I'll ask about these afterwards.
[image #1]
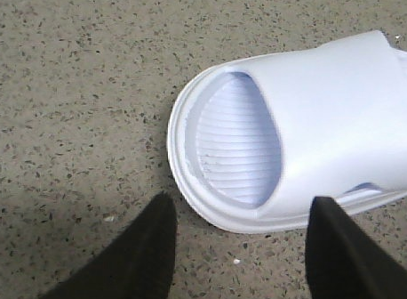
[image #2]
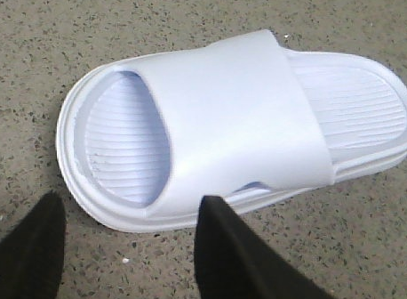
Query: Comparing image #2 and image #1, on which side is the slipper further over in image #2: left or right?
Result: Left
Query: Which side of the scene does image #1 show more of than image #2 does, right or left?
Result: Left
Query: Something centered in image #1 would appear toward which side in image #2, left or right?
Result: Left
